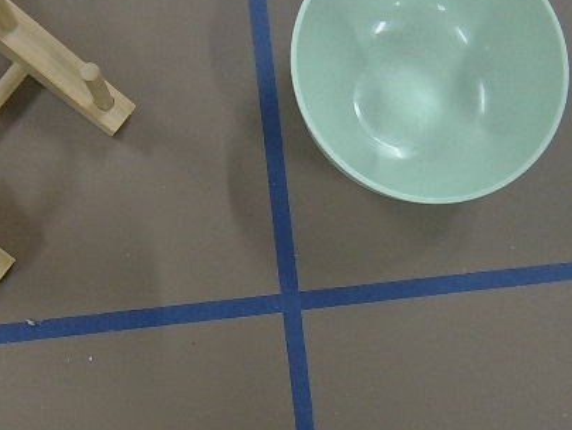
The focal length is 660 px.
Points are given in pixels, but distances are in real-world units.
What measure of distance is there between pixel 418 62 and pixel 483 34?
0.114 ft

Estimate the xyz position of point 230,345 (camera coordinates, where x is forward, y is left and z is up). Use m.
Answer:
(0.345, 0.029, -0.070)

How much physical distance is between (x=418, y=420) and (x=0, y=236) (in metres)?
0.24

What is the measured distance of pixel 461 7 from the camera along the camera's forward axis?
1.136 ft

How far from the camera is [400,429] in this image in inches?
13.68

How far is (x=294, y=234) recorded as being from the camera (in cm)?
35.6

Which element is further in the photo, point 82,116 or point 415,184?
point 82,116

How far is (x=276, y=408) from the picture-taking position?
34.2 cm

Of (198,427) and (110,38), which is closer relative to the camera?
(198,427)

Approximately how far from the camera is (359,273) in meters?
0.36

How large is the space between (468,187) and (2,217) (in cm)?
23.8

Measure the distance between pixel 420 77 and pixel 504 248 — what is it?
0.344ft

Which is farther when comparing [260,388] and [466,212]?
[466,212]

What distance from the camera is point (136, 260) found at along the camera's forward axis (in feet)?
1.14

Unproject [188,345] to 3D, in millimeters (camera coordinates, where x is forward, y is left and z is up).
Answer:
(343, 52, -69)

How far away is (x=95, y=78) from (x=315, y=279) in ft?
0.50

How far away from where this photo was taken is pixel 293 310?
0.35 m

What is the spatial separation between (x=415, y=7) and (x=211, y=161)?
134 mm

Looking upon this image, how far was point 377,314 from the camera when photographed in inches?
13.96

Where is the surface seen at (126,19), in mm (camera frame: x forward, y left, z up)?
(363, 87, 107)

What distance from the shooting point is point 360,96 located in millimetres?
356
